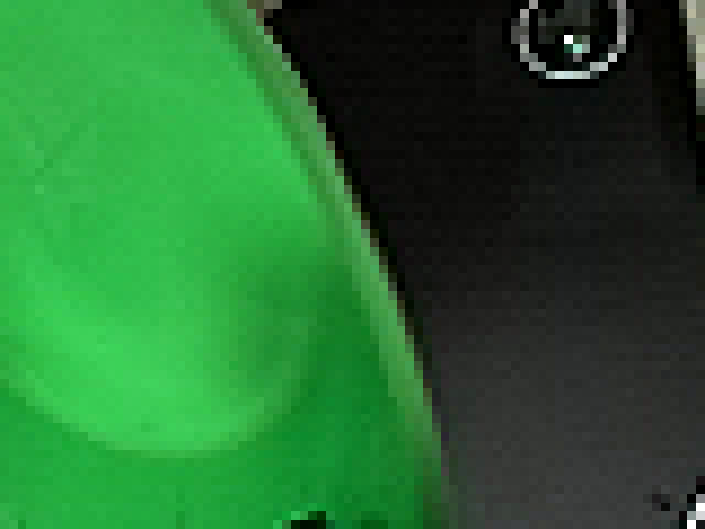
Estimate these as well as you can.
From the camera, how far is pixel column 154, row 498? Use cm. around 18.1 centimeters
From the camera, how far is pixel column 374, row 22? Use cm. around 46.1 centimeters
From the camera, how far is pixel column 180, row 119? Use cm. around 16.0 centimeters
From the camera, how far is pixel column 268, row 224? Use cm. around 15.9 centimeters
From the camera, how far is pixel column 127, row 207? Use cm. around 16.9 centimeters
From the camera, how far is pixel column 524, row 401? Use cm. around 45.1 centimeters
